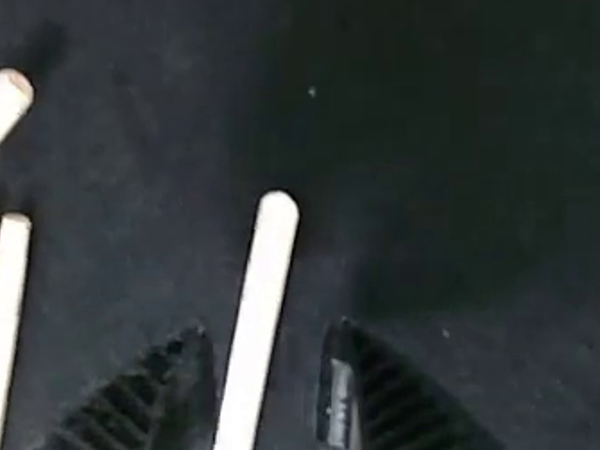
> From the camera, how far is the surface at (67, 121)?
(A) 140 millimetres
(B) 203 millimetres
A
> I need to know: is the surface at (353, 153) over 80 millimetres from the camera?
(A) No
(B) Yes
B
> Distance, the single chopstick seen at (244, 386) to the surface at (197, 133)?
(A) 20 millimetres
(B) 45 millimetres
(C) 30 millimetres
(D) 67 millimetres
B
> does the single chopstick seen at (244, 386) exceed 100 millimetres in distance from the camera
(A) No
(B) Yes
B
